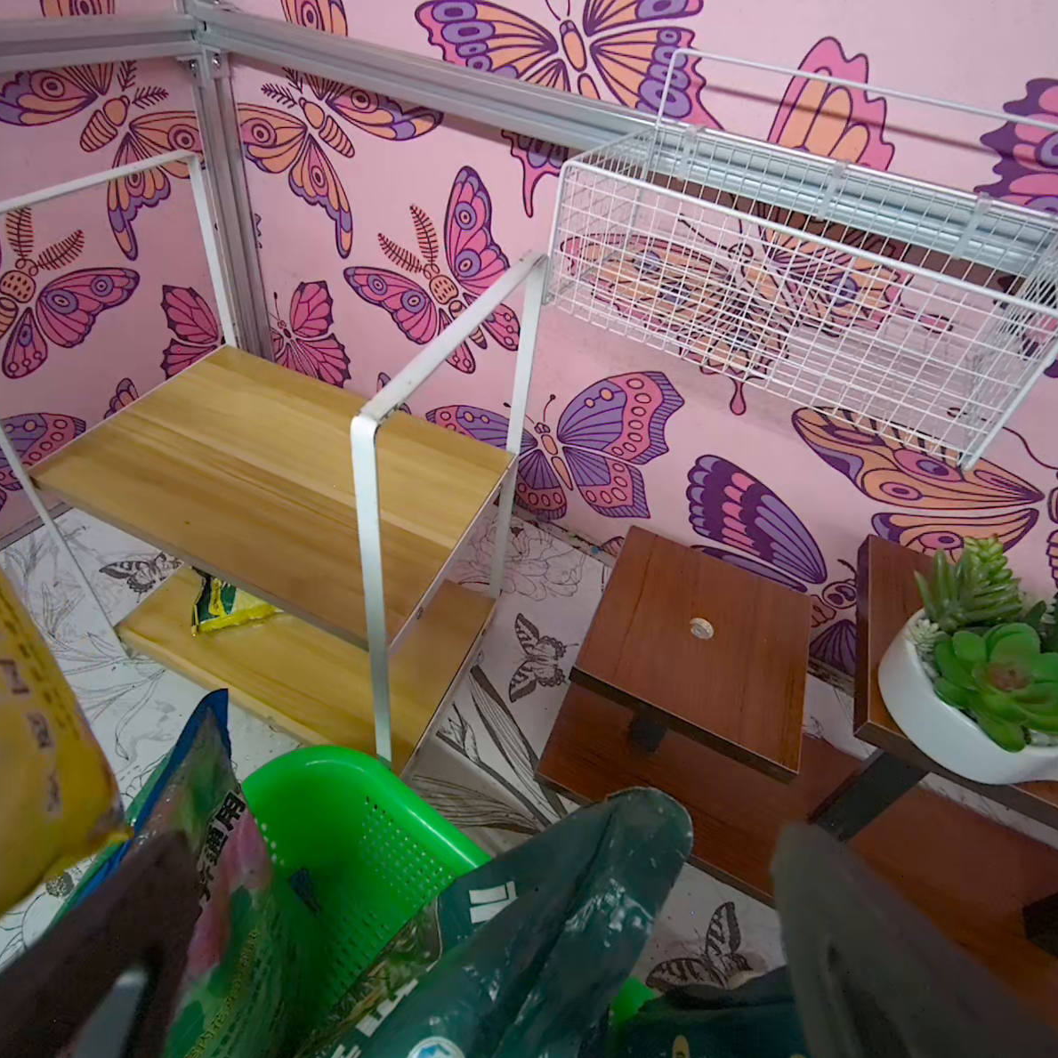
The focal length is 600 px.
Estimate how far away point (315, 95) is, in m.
0.618
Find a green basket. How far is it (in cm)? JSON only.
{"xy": [347, 825], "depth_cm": 43.0}
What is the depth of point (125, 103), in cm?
61.7
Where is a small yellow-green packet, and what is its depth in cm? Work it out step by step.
Location: (222, 606)
Edges: (196, 603), (273, 614)
Apparent span = sqrt((273 - 196)^2 + (614 - 603)^2) = 78 px
Real span: about 6.7 cm
Depth = focal length * real span / apparent span = 600 * 6.7 / 78 = 51.5 cm
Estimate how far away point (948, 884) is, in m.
0.481
